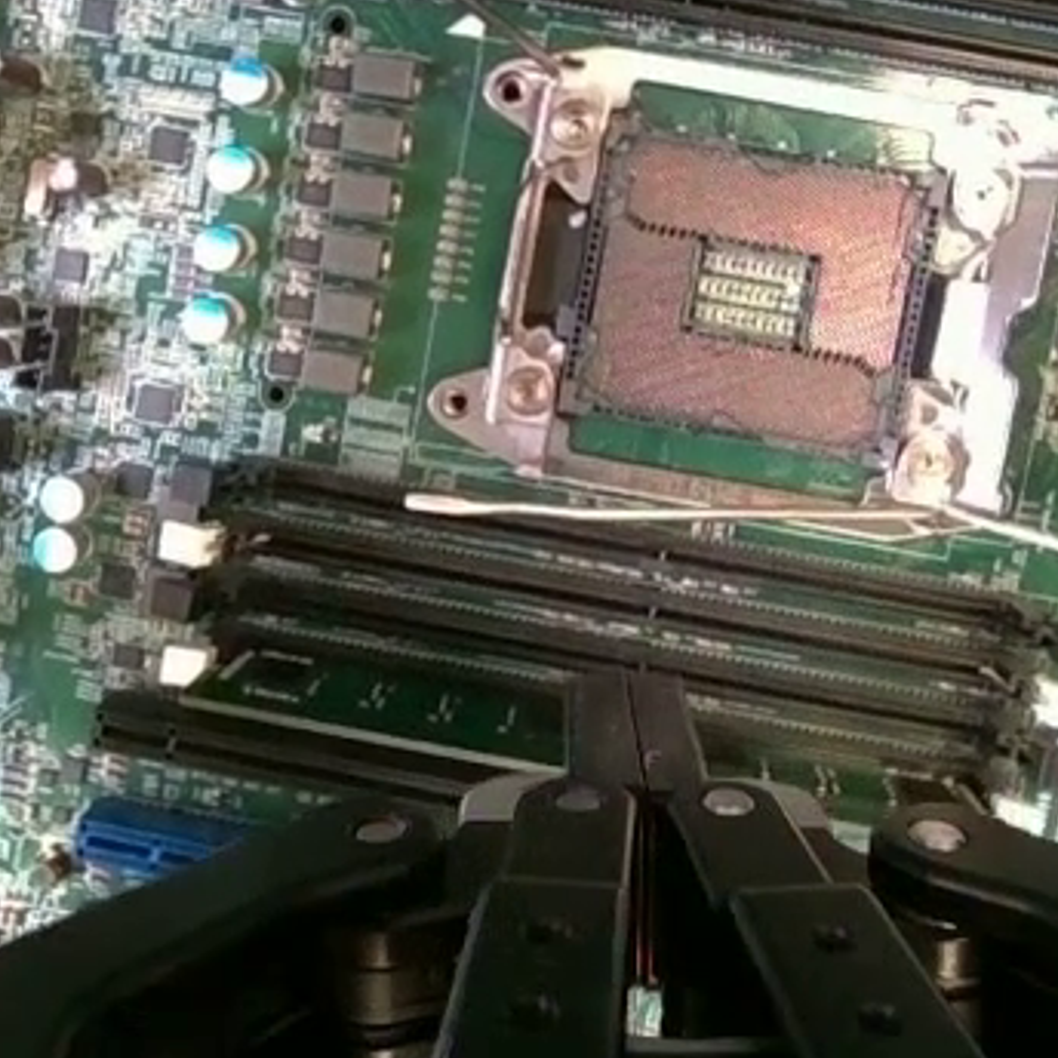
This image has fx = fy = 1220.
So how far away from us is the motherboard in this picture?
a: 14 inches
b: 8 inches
b
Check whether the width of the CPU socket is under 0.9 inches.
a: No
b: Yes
a
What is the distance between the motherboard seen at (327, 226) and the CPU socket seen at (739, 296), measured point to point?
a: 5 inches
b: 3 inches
b
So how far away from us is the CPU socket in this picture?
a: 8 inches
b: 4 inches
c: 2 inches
a
